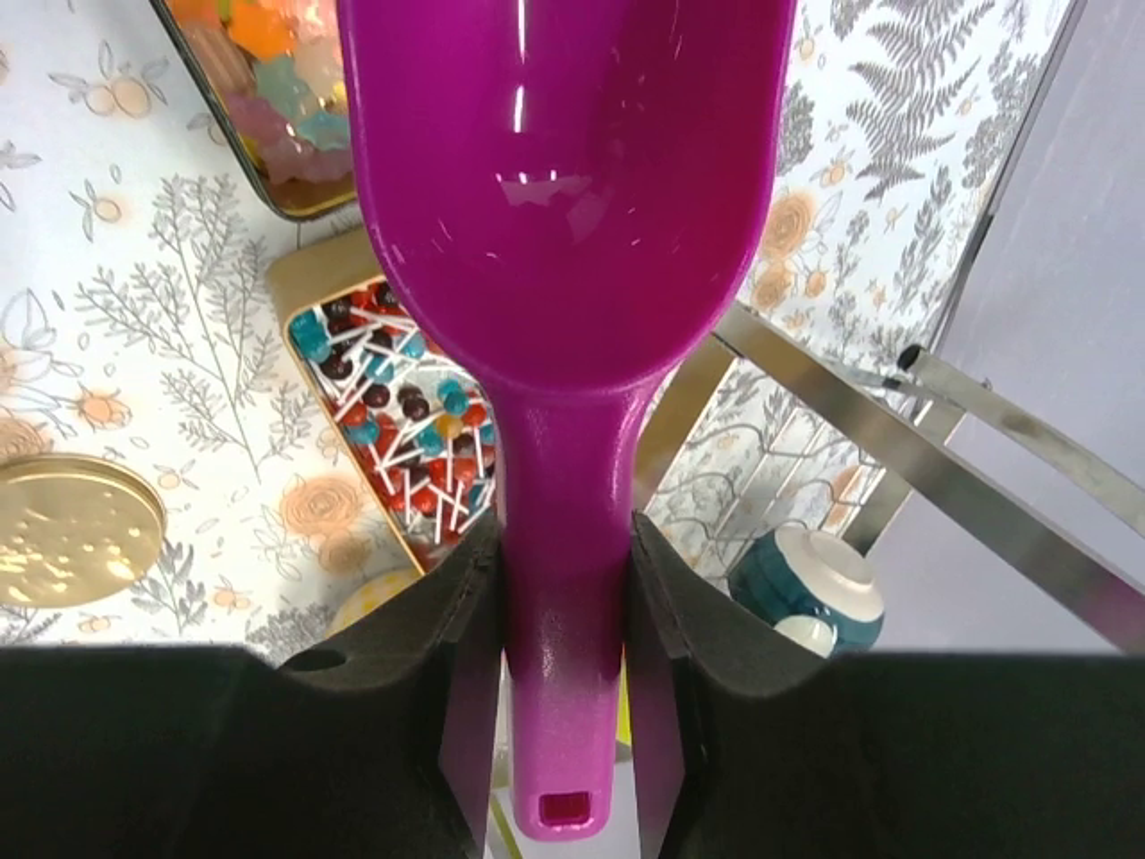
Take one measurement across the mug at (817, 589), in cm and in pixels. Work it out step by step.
Physical span: about 10.3 cm
Endpoints: (751, 546), (879, 631)
Apparent span = sqrt((879 - 751)^2 + (631 - 546)^2) = 154 px
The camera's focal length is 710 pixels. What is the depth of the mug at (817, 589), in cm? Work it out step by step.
Depth = focal length * physical span / apparent span = 710 * 10.3 / 154 = 47.5 cm
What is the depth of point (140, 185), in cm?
26.3
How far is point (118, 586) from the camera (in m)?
0.345
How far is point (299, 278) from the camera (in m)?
0.283
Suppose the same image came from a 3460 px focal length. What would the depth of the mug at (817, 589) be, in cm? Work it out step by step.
Depth = focal length * physical span / apparent span = 3460 * 10.3 / 154 = 231.4 cm
